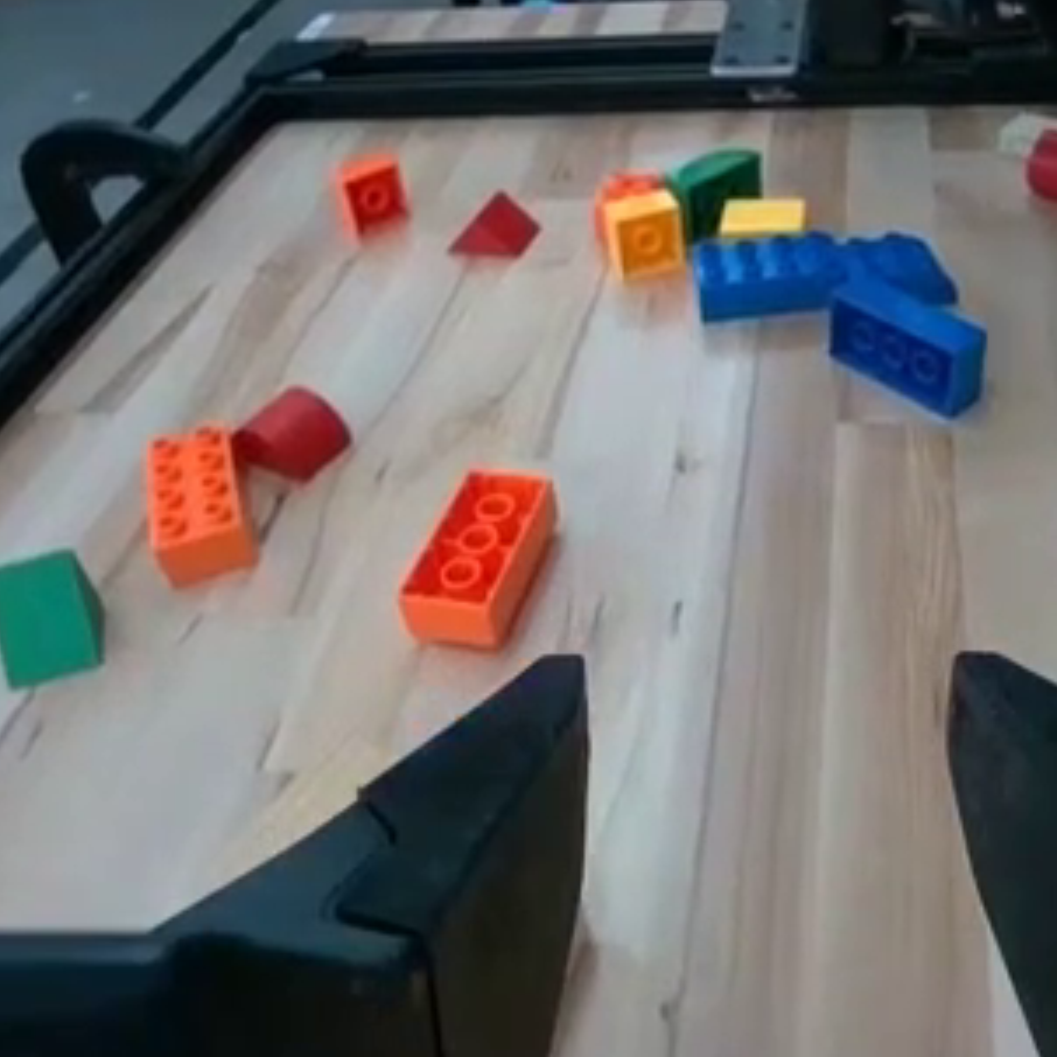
<question>Is the orange block seen at x=477, y=568 narrow enough to fit between gripper fingers opened all the way to 8 centimeters? Reply YES or NO.</question>
<answer>YES</answer>
<question>To get to the orange block seen at x=477, y=568, must the yellow block seen at x=757, y=218 move right or left in the picture?</question>
<answer>Left</answer>
<question>Relative to the photo, should the red curved block seen at x=288, y=439 be pushed down or up so it arrives at the yellow block seen at x=757, y=218?</question>
<answer>Up</answer>
<question>Seen in the photo, is the red curved block seen at x=288, y=439 positioned left or right of the yellow block seen at x=757, y=218?</question>
<answer>Left</answer>
<question>Relative to the photo, should the orange block seen at x=477, y=568 be pushed down or up so it arrives at the yellow block seen at x=757, y=218?</question>
<answer>Up</answer>
